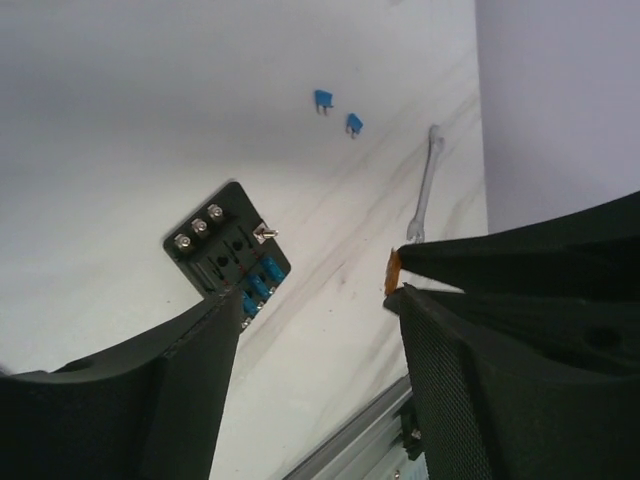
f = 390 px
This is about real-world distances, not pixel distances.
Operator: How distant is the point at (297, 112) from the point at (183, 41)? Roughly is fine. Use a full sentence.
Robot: The segment joining the point at (183, 41) and the point at (297, 112) has a length of 11 centimetres.
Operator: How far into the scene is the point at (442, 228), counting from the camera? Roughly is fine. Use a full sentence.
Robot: The depth at the point at (442, 228) is 54 centimetres.
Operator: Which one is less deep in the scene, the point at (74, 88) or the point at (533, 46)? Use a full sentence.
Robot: For the point at (74, 88) versus the point at (533, 46), closer to the camera is the point at (74, 88).
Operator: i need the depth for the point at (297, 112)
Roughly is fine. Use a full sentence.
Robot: Seen from the camera, the point at (297, 112) lies at a depth of 32 centimetres.
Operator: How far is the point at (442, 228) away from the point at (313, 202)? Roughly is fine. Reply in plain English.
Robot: Straight-line distance, the point at (442, 228) to the point at (313, 202): 26 centimetres.
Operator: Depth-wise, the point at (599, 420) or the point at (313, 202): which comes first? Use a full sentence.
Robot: The nearer to the camera, of the point at (599, 420) and the point at (313, 202), is the point at (599, 420).
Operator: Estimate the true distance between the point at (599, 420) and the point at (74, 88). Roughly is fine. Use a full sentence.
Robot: The estimated distance from the point at (74, 88) to the point at (599, 420) is 24 centimetres.
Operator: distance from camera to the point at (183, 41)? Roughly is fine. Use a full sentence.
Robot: The z-distance from the camera to the point at (183, 41) is 25 centimetres.
